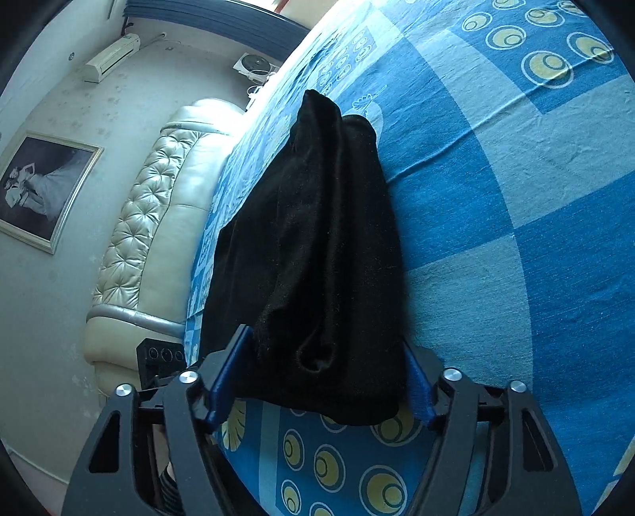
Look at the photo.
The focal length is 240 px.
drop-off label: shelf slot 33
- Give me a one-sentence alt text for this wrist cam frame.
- A two-jaw gripper reaches around a folded black cloth lying on a blue patterned bedsheet.
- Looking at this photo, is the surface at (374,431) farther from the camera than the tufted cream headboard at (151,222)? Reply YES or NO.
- NO
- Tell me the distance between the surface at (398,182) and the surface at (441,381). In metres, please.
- about 0.113m
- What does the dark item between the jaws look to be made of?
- Soft fabric
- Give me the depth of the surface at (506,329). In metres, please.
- about 0.069m
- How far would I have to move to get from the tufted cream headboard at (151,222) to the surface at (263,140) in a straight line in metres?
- about 0.892m
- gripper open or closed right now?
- Open, jaws spread apart
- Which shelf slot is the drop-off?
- Slot 33
